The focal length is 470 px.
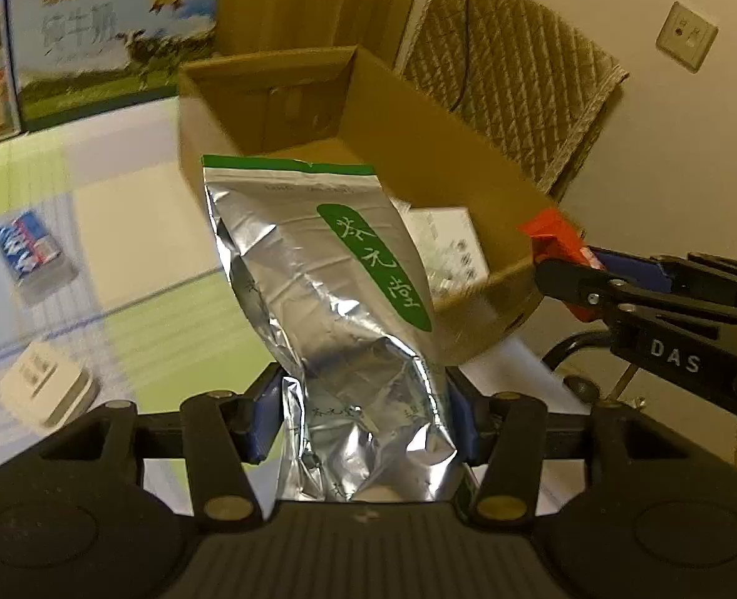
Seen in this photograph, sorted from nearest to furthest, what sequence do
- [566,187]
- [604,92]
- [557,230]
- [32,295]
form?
[557,230] → [32,295] → [604,92] → [566,187]

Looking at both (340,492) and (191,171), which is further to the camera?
(191,171)

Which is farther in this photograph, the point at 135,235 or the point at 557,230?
the point at 135,235

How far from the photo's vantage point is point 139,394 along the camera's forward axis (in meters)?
0.313

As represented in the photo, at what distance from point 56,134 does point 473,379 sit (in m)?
0.554

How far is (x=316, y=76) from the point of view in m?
0.473

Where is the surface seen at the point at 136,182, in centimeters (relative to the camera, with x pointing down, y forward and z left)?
(-12.1, 44.5, 24.9)

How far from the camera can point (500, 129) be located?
78.6cm

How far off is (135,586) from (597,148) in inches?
34.40

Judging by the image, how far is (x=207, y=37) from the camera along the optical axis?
0.520 m

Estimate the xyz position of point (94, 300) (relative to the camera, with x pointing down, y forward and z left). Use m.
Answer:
(0.005, 0.349, 0.232)

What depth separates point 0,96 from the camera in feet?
1.275

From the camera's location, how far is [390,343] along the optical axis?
132 millimetres

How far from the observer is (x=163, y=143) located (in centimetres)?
49.4

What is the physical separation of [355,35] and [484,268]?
695mm

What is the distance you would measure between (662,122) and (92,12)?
0.843m

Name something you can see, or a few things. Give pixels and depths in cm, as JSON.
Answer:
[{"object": "white plug adapter", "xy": [47, 384], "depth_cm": 26.8}, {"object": "blue-and-white pack", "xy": [32, 253], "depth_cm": 32.1}, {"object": "cardboard box", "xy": [420, 131], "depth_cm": 45.1}, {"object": "silver foil pouch", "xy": [332, 312], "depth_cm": 13.4}, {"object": "red packet", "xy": [551, 231], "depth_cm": 21.5}, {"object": "checked tablecloth", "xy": [132, 325], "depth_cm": 34.7}]

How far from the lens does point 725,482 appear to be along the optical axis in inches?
2.21
